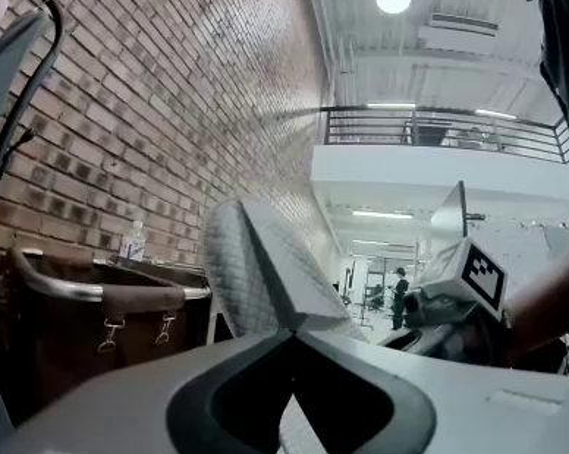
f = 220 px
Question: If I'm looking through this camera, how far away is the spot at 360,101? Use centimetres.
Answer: 421.8 centimetres

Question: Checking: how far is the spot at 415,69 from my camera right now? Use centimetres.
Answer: 373.9 centimetres

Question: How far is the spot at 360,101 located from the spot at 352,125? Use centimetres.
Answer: 127.9 centimetres

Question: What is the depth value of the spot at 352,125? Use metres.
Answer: 3.484 metres

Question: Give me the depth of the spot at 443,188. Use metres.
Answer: 2.675 metres

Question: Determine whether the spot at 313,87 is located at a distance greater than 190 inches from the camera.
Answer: no

